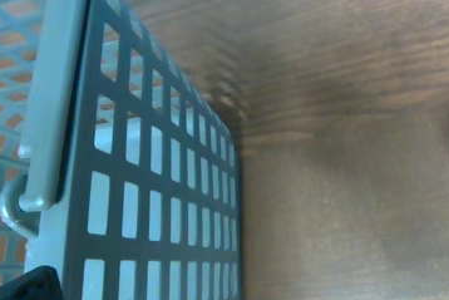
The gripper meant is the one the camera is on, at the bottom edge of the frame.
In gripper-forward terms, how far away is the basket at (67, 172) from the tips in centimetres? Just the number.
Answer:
4.5
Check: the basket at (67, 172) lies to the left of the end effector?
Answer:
yes
